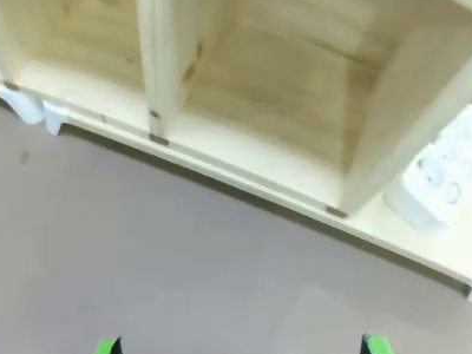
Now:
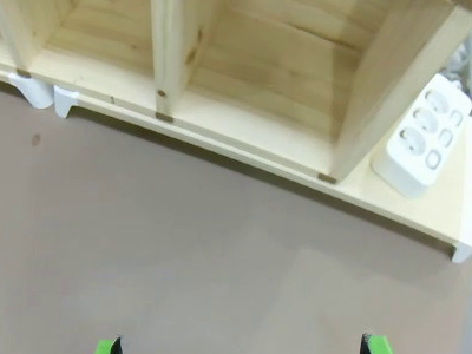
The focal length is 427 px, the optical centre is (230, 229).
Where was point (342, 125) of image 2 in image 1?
[355, 152]
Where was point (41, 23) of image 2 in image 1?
[30, 32]
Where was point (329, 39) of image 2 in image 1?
[343, 55]
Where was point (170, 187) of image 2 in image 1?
[164, 214]
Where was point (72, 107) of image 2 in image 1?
[63, 125]
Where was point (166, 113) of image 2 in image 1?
[161, 135]
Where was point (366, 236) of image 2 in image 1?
[376, 273]
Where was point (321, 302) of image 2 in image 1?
[324, 345]
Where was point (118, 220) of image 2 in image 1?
[107, 249]
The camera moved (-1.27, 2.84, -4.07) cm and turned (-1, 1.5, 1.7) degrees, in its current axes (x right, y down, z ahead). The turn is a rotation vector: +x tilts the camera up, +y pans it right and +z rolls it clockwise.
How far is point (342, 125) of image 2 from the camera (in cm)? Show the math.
In image 1: (355, 152)
Lens distortion: too large to triangulate
Depth ≈ 46.5 cm
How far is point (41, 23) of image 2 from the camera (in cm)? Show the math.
In image 1: (30, 32)
Lens distortion: too large to triangulate
Depth ≈ 42.4 cm
